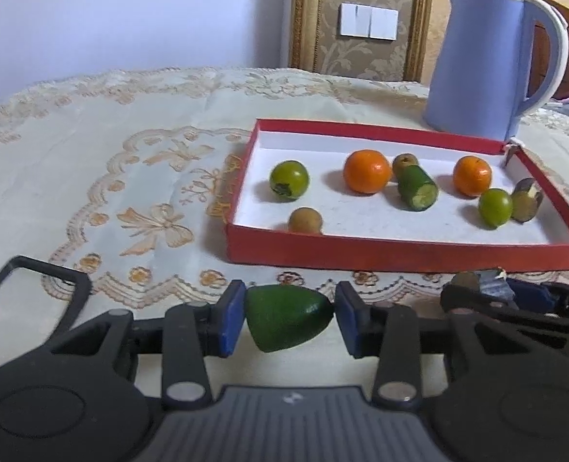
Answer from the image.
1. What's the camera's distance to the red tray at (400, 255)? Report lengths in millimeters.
That's 243mm.
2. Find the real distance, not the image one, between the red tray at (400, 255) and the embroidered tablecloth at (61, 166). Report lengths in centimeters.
They're about 36.3cm apart.
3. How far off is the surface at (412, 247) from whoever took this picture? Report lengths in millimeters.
It's about 237mm away.
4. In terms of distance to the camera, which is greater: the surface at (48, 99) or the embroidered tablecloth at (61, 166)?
The farther one is the surface at (48, 99).
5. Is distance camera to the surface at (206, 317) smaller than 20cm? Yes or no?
Yes
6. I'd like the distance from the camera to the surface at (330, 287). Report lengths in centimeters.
That's 24.5cm.
